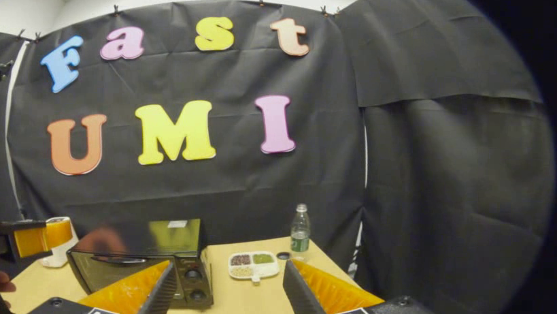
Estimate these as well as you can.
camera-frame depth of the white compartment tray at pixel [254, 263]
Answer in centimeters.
About 59 cm from the camera.
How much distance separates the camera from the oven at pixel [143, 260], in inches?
About 13 in from the camera.
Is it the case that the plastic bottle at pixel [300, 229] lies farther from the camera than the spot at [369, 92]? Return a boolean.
False
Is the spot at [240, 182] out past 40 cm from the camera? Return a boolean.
True
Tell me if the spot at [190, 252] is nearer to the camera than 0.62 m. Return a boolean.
True
